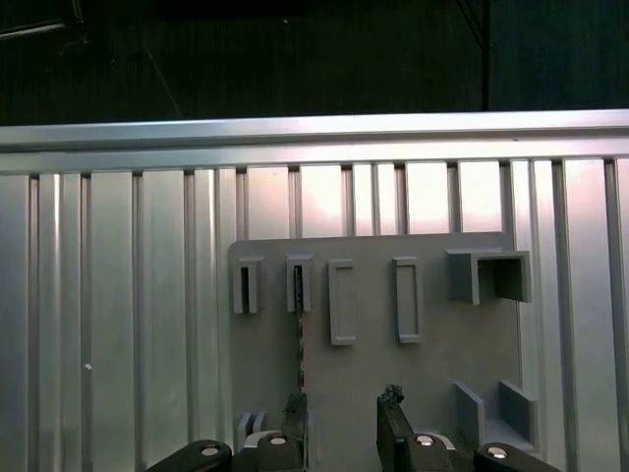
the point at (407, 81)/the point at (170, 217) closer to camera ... The point at (170, 217).
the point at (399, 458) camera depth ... 5 inches.
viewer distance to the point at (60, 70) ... 44 inches.
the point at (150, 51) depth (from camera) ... 44 inches.
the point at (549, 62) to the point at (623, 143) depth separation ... 33 inches.
